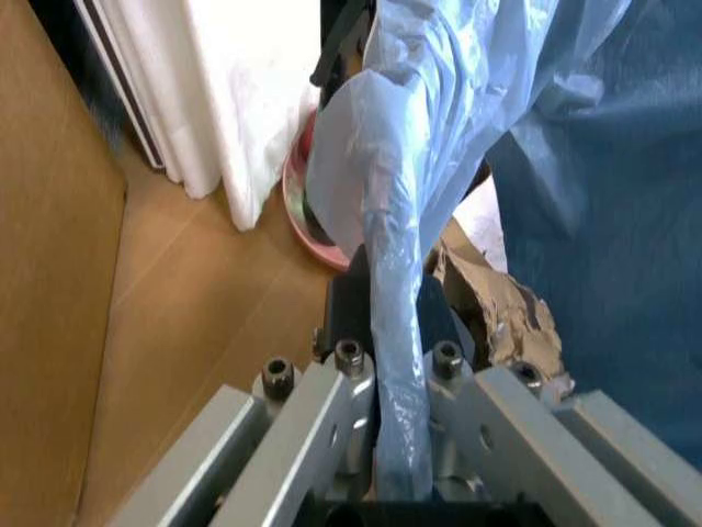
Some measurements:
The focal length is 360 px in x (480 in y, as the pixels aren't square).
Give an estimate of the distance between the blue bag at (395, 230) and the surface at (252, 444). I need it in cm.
5.4 centimeters
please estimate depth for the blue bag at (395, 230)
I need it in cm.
9.8 centimeters
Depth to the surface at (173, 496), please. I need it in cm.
6.3 centimeters
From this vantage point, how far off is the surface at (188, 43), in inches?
13.5 inches
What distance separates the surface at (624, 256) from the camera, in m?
0.193 meters
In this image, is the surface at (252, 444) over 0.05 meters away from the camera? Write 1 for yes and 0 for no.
1
